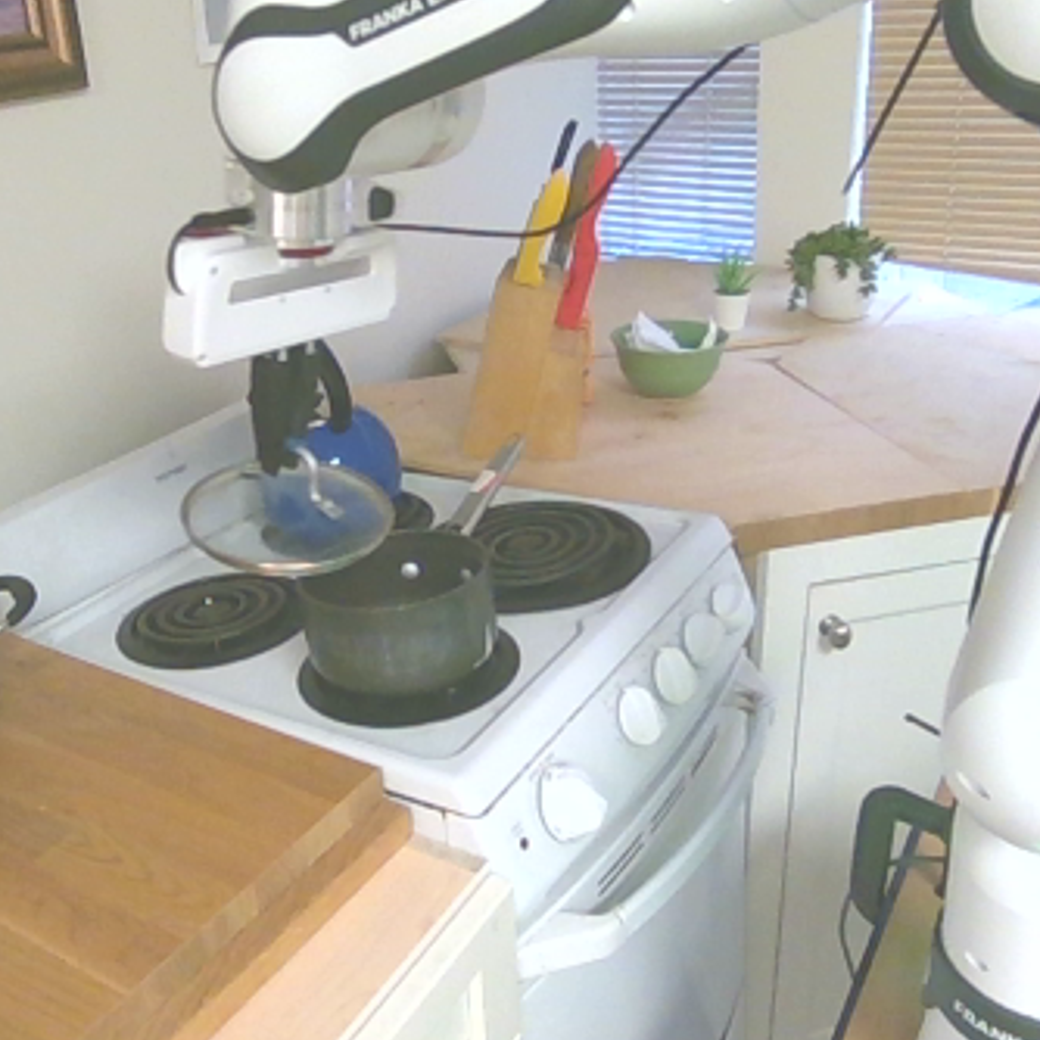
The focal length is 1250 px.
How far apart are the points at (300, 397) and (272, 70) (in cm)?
28.6
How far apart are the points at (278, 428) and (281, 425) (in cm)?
0.3
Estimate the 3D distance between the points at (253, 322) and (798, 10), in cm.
39.0
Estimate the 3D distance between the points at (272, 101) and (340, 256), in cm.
22.6
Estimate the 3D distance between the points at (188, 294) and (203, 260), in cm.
2.4
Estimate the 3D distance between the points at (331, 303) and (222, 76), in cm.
23.1
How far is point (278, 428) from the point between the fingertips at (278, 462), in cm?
3.6
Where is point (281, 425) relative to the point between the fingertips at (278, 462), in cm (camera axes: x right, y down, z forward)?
0.5, -2.6, -2.5
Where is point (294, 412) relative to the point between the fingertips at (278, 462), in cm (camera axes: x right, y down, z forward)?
1.3, -3.5, -1.9
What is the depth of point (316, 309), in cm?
87.4
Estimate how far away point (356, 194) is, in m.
0.84
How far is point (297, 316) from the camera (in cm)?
86.1
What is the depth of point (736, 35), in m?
0.61
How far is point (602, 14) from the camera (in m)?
0.58
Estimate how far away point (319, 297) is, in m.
0.87
